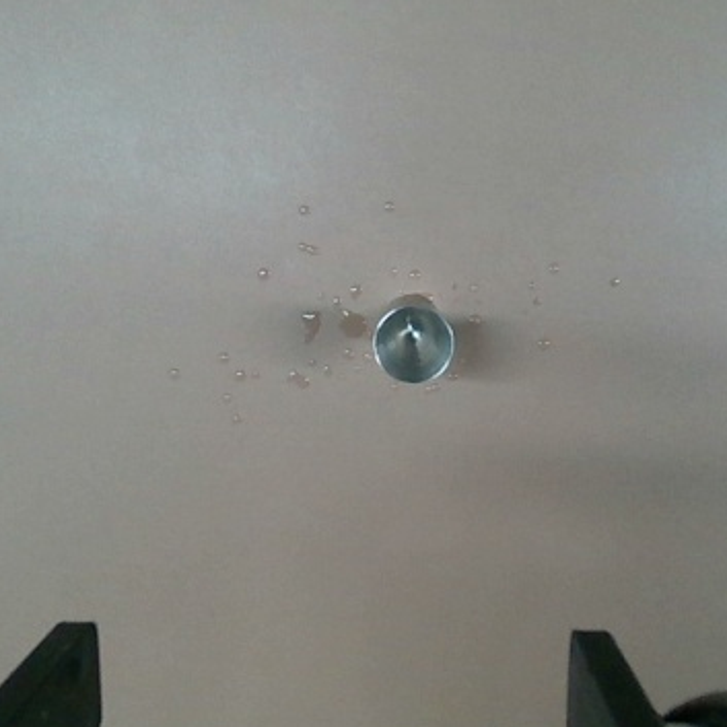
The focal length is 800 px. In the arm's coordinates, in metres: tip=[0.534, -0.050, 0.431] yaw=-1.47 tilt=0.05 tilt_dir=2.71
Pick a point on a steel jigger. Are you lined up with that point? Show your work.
Steel jigger: at (412, 342)
Going straight down, the gripper lands at: (386, 373)
Offset right in the image ~ 0.019 m
Offset up in the image ~ 0.033 m
Image right, in the arm's axes = (cos(yaw), sin(yaw)) = (cos(-1.47), sin(-1.47)) = (0.101, -0.995)
Image up, in the arm's axes = (-sin(yaw), cos(yaw)) = (0.995, 0.101)
Move = offset right * image right + offset up * image up = 0.019 * (0.101, -0.995) + 0.033 * (0.995, 0.101) = (0.035, -0.016) m
Target = tip + move = (0.534, -0.050) + (0.035, -0.016) = (0.569, -0.066) m
Distance to move = sqrt(0.035**2 + (-0.016)**2) = 0.038 m
Lined up (within 0.02 m)? 0.038 >= 0.02, so no
